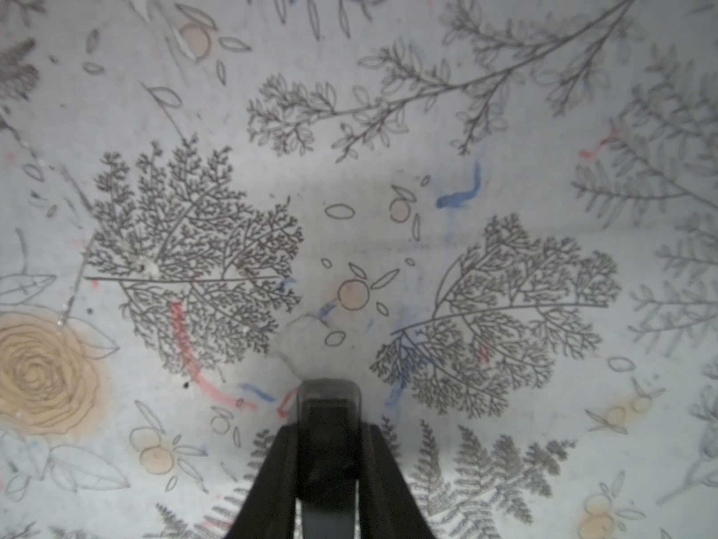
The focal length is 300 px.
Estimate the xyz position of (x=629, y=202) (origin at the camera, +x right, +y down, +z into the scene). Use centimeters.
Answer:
(7.5, -1.7, 9.3)

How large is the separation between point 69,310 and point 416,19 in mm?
118

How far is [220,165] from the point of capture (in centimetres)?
7.6

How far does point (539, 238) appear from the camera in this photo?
92 millimetres

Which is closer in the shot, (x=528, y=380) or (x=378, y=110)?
(x=378, y=110)

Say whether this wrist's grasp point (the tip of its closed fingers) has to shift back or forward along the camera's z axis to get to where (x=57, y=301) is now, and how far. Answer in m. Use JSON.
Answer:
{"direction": "back", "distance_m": 0.017}

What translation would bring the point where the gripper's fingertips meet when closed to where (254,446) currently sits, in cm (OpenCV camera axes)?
(-2.5, 0.3, 0.0)

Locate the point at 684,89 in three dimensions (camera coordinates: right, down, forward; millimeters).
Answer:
(84, -44, 88)

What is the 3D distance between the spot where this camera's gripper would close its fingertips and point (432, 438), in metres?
0.03

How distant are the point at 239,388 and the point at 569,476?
4.54 inches

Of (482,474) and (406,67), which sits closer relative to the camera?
(406,67)

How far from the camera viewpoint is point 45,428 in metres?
0.09

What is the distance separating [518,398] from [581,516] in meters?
0.05

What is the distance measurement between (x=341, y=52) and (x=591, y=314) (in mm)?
100

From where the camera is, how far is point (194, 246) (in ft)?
0.26

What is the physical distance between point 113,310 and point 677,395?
0.585 feet

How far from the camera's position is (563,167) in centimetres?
8.8

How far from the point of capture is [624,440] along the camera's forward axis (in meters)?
0.11

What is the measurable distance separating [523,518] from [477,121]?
0.13 meters

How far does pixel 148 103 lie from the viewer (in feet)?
0.23

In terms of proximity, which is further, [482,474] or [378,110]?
[482,474]

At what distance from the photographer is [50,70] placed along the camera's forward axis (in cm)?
6.6

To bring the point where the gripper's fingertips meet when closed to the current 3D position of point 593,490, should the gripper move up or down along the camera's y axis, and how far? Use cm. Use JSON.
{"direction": "down", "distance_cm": 2.1}

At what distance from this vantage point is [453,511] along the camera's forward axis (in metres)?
0.11

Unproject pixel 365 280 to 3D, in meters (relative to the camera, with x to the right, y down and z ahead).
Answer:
(0.001, 0.003, 0.088)
